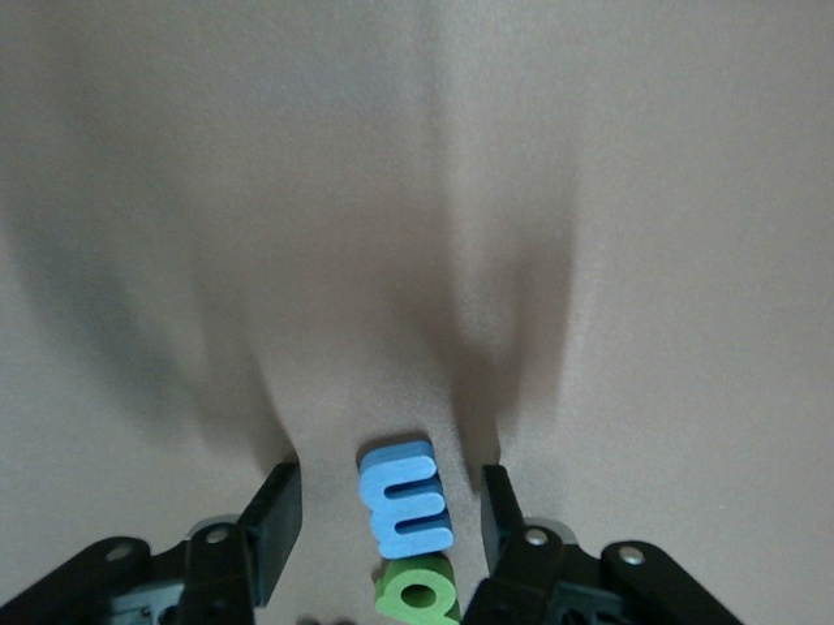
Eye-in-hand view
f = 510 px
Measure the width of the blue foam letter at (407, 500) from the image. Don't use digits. one inch
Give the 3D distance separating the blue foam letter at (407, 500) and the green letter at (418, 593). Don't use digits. two inches
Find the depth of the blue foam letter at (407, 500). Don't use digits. six inches
